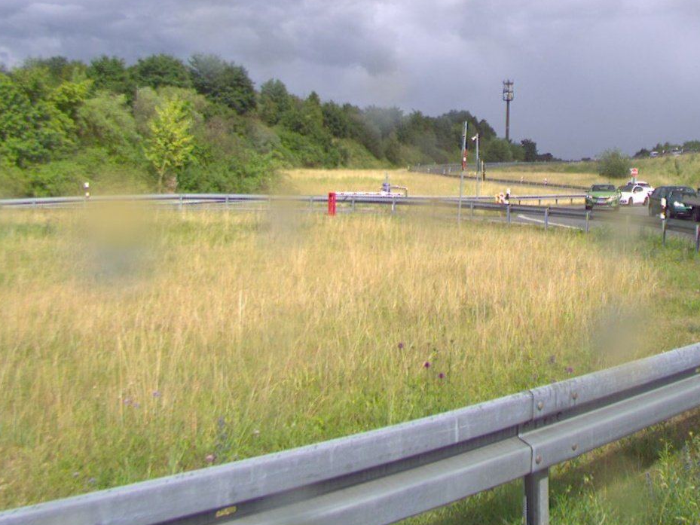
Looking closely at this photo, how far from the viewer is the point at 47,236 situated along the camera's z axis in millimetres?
27637

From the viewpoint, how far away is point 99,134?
52754 mm

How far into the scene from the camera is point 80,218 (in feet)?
103

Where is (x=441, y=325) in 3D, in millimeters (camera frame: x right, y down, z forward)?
(1127, 743, 9126)

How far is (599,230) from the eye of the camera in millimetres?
22405

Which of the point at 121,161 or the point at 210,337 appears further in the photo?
the point at 121,161

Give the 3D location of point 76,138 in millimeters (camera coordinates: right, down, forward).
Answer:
(-17663, -7955, 52143)

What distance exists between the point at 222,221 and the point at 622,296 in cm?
2093

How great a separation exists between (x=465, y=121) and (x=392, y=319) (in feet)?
62.6

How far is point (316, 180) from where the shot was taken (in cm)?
7859

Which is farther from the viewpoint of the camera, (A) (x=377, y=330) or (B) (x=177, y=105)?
(B) (x=177, y=105)

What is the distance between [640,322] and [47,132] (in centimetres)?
4820

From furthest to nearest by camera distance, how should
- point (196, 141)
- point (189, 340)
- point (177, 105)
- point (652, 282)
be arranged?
point (196, 141) → point (177, 105) → point (652, 282) → point (189, 340)

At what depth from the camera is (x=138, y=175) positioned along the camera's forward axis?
171 feet

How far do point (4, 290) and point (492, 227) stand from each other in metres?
15.6

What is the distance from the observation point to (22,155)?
51.2m

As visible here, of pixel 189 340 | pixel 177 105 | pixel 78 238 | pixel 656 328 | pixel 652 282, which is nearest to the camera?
pixel 656 328

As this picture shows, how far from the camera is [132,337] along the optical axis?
10.2 meters

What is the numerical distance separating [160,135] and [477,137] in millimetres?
27312

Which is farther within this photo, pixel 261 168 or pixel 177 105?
pixel 261 168

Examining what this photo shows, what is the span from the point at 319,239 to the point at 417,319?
15.3 meters

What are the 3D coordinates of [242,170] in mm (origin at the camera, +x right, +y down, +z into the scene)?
(-7823, -6681, 57437)

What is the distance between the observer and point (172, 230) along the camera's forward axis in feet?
92.4
